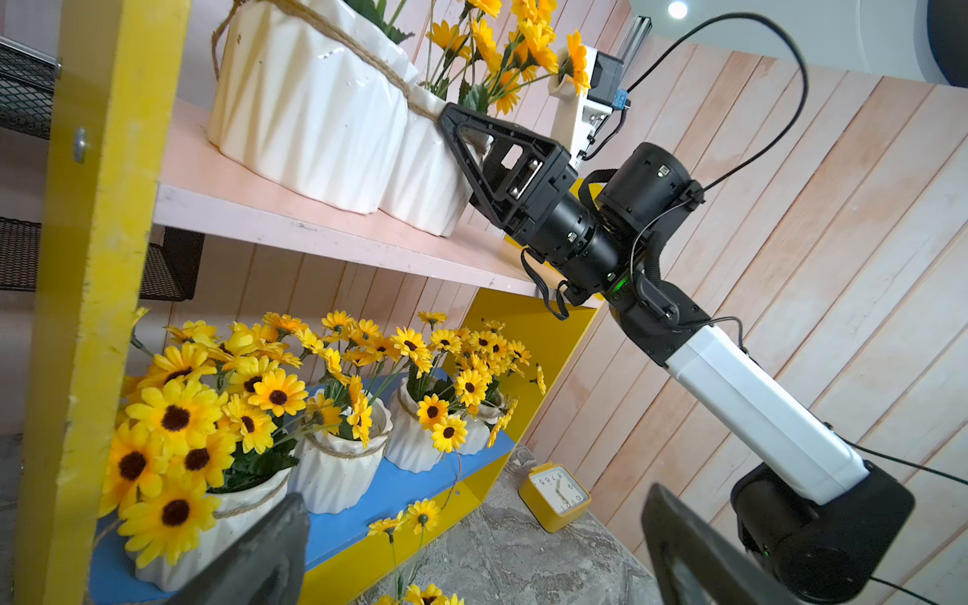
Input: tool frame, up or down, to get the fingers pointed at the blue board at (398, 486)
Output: Down
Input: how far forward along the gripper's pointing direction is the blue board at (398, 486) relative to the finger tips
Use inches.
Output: Approximately 7.7 in
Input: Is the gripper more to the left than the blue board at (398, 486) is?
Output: No
